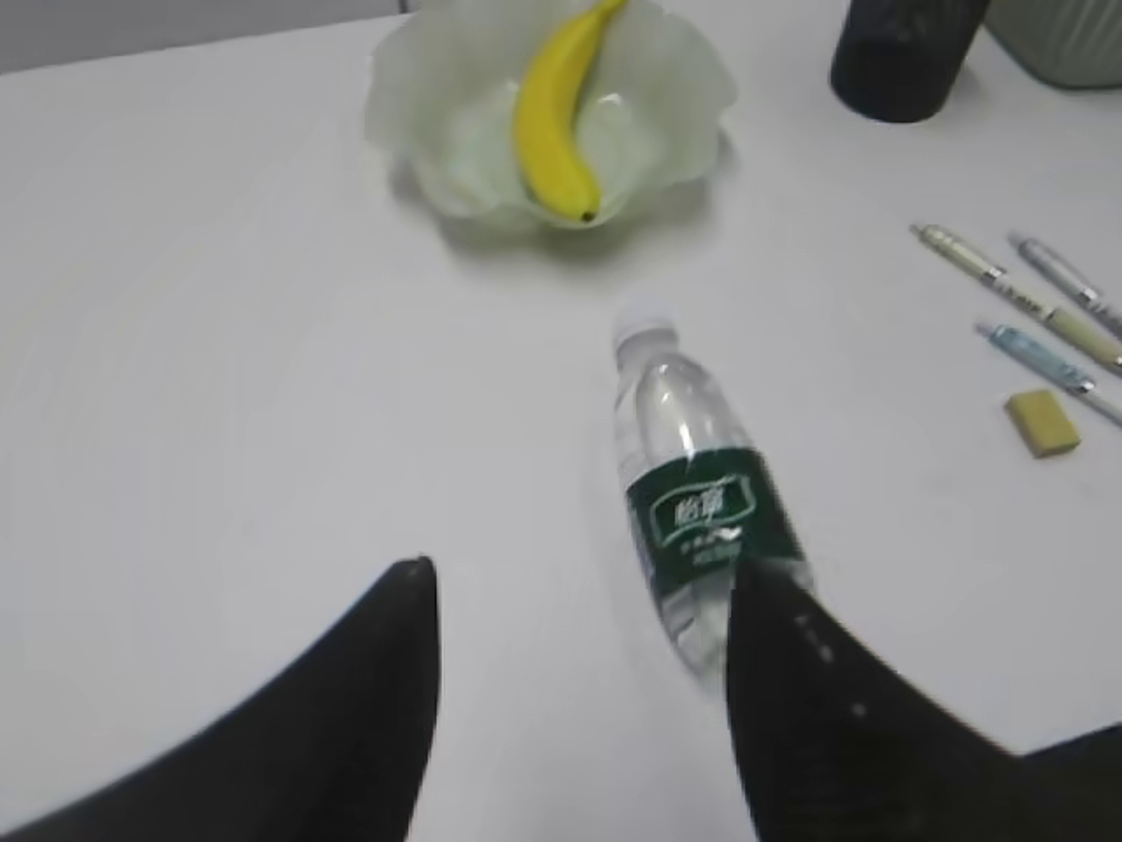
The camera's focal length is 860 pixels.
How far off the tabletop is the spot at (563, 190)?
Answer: 0.047 m
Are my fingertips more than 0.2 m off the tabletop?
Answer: Yes
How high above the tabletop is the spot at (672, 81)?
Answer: 0.029 m
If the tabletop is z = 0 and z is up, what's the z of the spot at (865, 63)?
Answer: 0.029 m
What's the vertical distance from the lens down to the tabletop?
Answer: 0.373 m
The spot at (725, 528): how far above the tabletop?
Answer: 0.049 m
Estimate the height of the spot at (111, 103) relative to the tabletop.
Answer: 0.000 m
